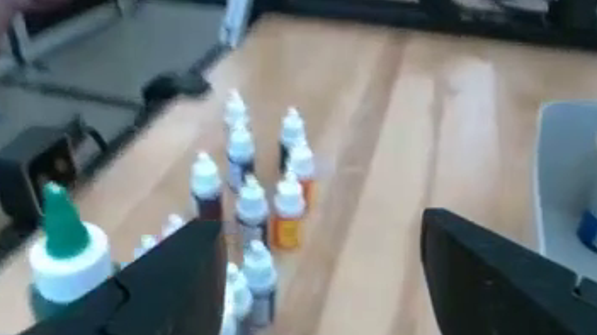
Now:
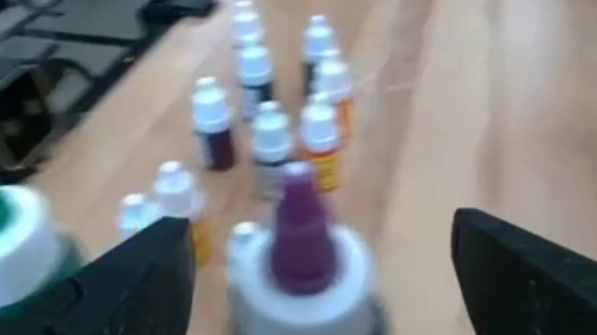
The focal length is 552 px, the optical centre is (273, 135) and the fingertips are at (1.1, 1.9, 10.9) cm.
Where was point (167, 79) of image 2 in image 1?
[167, 148]
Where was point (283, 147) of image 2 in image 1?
[260, 212]
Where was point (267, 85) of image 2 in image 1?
[251, 163]
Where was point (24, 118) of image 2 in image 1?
[53, 173]
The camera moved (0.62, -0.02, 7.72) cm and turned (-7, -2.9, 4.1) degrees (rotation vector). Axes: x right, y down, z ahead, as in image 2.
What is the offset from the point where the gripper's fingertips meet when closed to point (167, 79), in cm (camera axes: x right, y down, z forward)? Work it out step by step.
Same point in image 1: (167, 148)
Lens distortion: small
Without the rotation = (167, 148) rotated by (7, 2.9, -4.1) degrees = (194, 87)
Shift in x = 194 - 167 = 27 px
Pixels from centre = 194 - 273 = -79 px
Depth = (focal length * move right - pixels from centre * move ahead) / shift = (552 * 0.62 - (-79) * 7.72) / 27 = (342.24 - (-609.88)) / 27 = 952.12 / 27 = 35.3 cm
Right of the camera = (x - centre x) * depth / focal length = (167 - 273) * 35.3 / 552 = -6.8 cm
Down from the camera = (y - centre y) * depth / focal length = (79 - 135) * 35.3 / 552 = -3.6 cm
Offset = (right, down, depth) - fingertips = (-6.8, -3.6, 35.3) - (1.1, 1.9, 10.9) = (-7.9, -5.5, 24.4) cm
If I closed now, would that point be between the fingertips? no
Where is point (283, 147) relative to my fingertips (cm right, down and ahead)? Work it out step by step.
Same point in image 1: (260, 212)
Lens distortion: small
Without the rotation = (260, 212) rotated by (7, 2.9, -4.1) degrees = (291, 144)
Shift in x = 291 - 283 = 8 px, too small to triangulate
Depth by eye ~ 24.2 cm
Right of the camera = (x - centre x) * depth / focal length = (283 - 273) * 24.2 / 552 = 0.4 cm
Down from the camera = (y - centre y) * depth / focal length = (147 - 135) * 24.2 / 552 = 0.5 cm
Offset = (right, down, depth) - fingertips = (0.4, 0.5, 24.2) - (1.1, 1.9, 10.9) = (-0.7, -1.4, 13.3) cm
If I closed now, would that point be between the fingertips? no
